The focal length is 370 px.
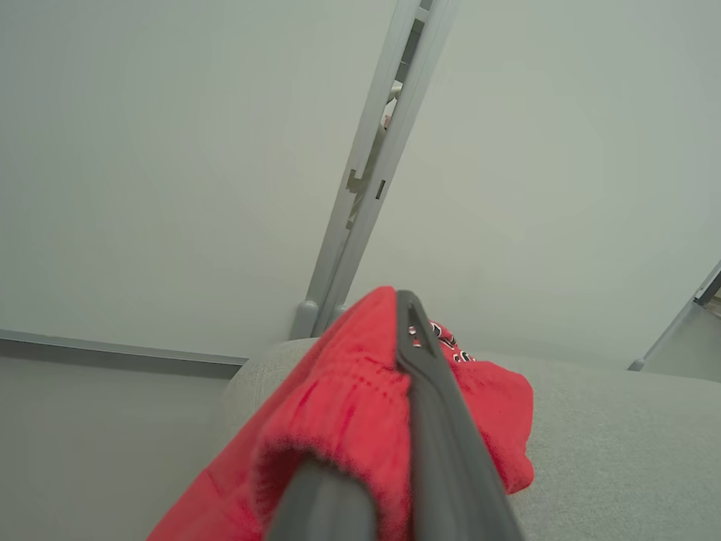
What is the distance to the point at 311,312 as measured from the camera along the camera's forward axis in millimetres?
747

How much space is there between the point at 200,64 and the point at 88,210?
290mm

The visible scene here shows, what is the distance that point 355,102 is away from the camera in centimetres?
60.2

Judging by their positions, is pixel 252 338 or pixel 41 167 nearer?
pixel 41 167

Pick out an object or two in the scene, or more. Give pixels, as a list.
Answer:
- waistband (344, 406)

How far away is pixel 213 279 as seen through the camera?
693mm

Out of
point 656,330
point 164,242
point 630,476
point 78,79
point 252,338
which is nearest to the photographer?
point 630,476

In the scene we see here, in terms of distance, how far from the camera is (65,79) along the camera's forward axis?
0.527 m

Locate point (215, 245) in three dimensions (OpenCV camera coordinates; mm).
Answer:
(-253, -44, 665)

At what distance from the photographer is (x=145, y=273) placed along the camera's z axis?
666 mm

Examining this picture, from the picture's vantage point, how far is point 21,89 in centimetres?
52.3

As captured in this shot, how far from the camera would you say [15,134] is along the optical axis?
545 mm

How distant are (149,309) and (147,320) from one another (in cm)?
2.5

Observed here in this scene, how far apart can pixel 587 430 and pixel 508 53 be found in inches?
22.50

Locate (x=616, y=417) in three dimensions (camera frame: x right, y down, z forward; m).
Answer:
(0.361, 0.205, 0.472)

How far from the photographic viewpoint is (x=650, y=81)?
2.091ft

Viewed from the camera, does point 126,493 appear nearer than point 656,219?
Yes

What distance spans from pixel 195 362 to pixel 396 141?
65.2 cm
